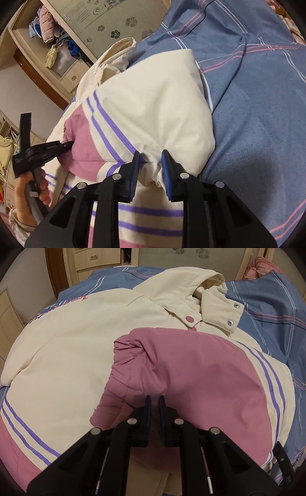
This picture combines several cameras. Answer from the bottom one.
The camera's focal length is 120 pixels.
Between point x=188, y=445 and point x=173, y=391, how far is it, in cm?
~5.6 cm.

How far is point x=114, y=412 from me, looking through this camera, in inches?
~4.3 in.

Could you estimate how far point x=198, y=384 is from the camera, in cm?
~10.3 cm.

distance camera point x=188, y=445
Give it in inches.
~2.1 in.

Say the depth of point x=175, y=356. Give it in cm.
~11.1 cm.

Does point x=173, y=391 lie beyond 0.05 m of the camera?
Yes.

